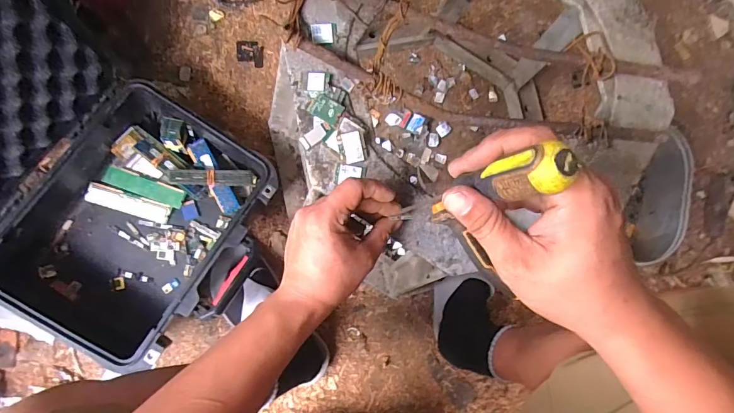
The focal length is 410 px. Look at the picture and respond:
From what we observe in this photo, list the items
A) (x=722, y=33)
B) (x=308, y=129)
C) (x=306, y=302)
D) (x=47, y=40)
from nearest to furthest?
1. (x=306, y=302)
2. (x=308, y=129)
3. (x=47, y=40)
4. (x=722, y=33)

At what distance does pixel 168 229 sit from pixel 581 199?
668mm

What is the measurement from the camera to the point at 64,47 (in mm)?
545

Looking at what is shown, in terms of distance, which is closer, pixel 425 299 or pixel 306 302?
pixel 306 302

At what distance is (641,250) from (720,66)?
0.457 metres

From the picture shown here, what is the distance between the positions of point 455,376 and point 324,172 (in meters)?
0.529

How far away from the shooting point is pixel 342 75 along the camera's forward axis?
0.412 meters

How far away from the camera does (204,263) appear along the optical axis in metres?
0.622

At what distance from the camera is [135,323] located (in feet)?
2.209

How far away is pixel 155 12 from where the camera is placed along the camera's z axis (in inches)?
30.03

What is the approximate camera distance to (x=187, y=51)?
2.498 ft

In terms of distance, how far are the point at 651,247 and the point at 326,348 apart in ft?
1.947

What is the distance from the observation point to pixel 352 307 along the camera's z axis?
0.752 metres

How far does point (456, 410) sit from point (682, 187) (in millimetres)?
538

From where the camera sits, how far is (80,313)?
2.190ft

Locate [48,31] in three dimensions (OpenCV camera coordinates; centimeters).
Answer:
(-40.3, -22.2, 51.9)

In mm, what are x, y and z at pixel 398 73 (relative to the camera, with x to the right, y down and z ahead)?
(60, -255, 787)

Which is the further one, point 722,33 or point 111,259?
point 722,33

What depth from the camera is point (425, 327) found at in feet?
2.428

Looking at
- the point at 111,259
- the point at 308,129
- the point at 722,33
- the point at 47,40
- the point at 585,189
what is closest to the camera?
the point at 585,189

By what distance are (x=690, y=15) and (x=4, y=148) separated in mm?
1250

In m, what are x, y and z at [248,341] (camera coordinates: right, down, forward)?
(-0.086, 0.098, 0.296)

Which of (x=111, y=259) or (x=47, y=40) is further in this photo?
(x=111, y=259)
